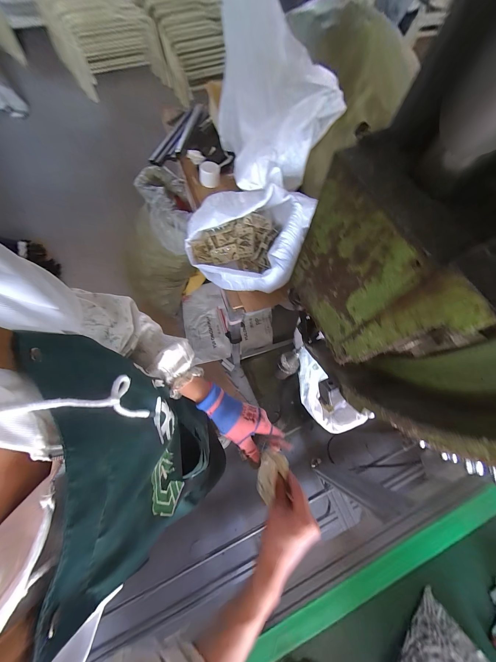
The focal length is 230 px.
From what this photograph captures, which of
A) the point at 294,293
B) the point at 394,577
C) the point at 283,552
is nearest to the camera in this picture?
the point at 294,293

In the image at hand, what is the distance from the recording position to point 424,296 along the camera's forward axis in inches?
4.18

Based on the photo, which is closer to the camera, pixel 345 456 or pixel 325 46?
pixel 325 46

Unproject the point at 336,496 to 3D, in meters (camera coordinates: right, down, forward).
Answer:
(0.421, 0.790, 1.100)

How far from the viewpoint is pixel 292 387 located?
1258 millimetres

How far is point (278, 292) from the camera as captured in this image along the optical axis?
61.9cm

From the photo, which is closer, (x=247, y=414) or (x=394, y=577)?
(x=247, y=414)

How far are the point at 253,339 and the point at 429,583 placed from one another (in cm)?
118.0

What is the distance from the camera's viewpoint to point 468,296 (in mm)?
90

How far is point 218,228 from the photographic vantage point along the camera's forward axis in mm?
665

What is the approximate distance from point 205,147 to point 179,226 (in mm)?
368

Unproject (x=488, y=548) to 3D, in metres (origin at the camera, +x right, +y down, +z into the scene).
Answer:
(0.504, 0.456, 0.482)

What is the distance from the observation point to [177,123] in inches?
36.97

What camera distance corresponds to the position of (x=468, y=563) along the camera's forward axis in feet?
1.549

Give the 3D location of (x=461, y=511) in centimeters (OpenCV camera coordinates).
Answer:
(46.1, 39.1, 49.8)

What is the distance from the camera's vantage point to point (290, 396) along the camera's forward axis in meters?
1.268

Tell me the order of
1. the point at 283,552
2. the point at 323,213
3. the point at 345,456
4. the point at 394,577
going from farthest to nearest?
1. the point at 345,456
2. the point at 394,577
3. the point at 283,552
4. the point at 323,213

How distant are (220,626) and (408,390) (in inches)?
14.42

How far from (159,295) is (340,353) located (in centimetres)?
138.9

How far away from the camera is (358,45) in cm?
59.2

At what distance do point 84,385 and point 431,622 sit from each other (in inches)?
28.39

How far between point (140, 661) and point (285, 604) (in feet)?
1.061

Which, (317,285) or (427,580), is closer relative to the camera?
(317,285)
